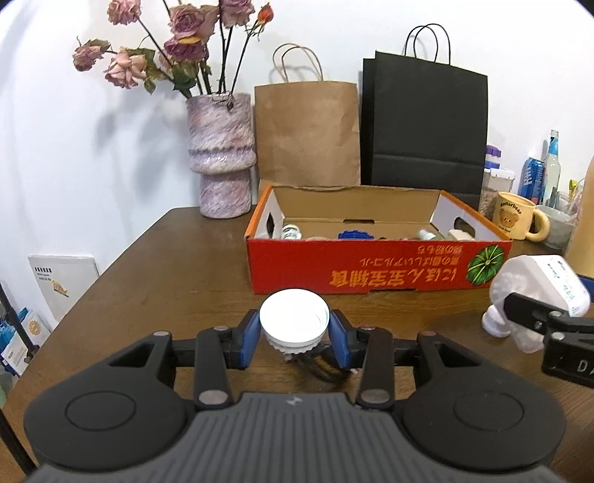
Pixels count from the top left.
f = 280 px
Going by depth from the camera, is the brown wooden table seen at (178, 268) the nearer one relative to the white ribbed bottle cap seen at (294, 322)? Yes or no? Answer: no
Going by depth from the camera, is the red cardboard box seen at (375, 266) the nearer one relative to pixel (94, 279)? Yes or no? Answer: yes
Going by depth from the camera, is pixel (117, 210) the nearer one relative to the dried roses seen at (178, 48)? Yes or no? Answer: no
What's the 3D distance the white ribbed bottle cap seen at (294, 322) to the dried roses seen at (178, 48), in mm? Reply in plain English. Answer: Taking depth into account, the white ribbed bottle cap seen at (294, 322) and the dried roses seen at (178, 48) are 421mm apart.
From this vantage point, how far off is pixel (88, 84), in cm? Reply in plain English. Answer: Looking through the camera, pixel (88, 84) is about 48.7cm away.
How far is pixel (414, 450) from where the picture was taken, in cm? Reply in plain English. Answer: From the lens, pixel (414, 450) is about 3.9cm away.
